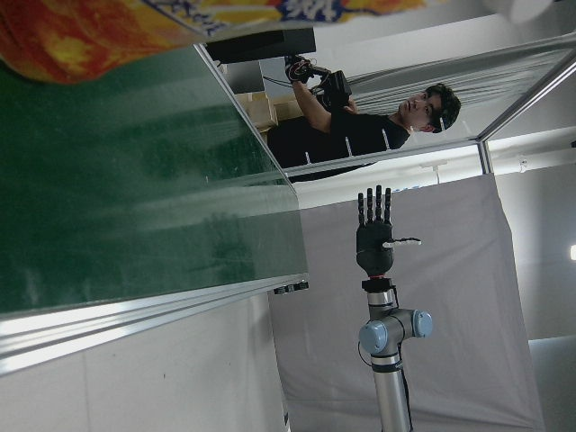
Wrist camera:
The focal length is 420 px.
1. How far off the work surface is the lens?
11.4 cm
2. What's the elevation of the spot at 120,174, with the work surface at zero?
0.0 cm
